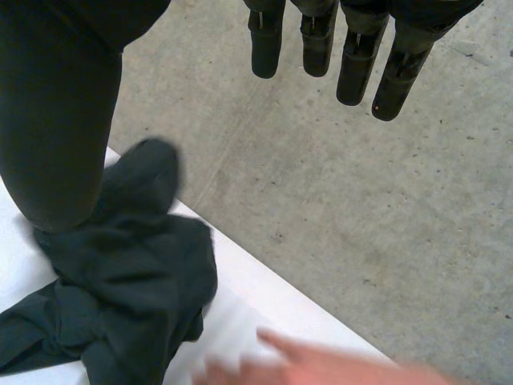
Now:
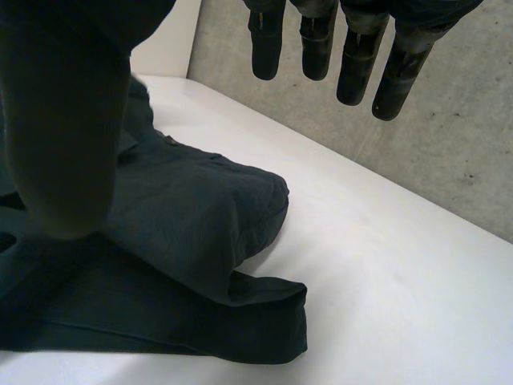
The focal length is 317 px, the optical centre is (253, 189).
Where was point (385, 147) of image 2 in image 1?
[219, 201]
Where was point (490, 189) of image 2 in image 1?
[293, 248]
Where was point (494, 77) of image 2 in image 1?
[299, 159]
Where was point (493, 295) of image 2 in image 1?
[264, 345]
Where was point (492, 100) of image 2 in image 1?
[297, 177]
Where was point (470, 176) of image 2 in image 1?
[280, 236]
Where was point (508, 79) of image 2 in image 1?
[308, 162]
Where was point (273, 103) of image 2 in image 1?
[125, 142]
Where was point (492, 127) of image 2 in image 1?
[296, 198]
